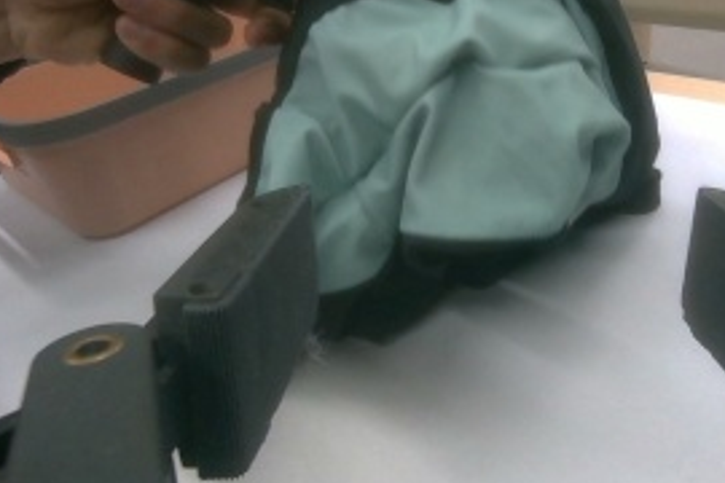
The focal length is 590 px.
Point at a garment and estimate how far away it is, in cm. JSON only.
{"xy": [463, 127], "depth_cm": 21.4}
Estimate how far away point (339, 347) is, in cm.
27.9
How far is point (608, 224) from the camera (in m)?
0.341
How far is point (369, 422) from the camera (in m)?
0.242
